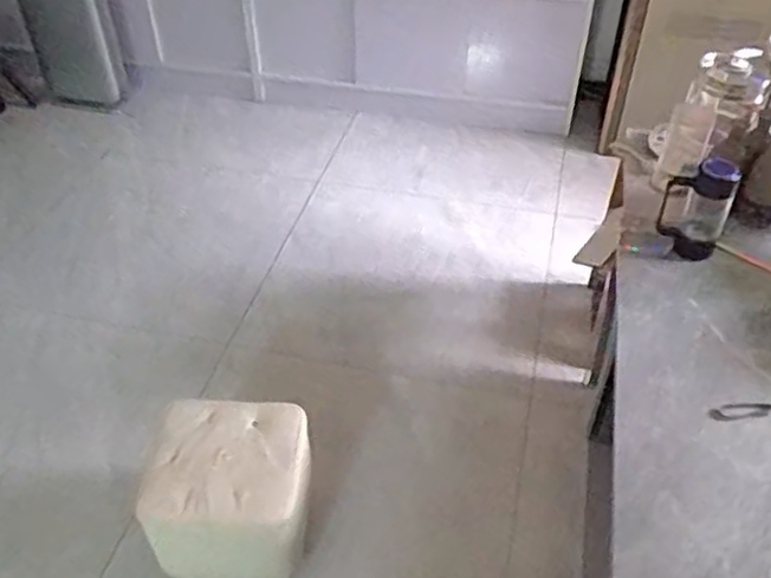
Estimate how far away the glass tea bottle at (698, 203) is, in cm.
138.8
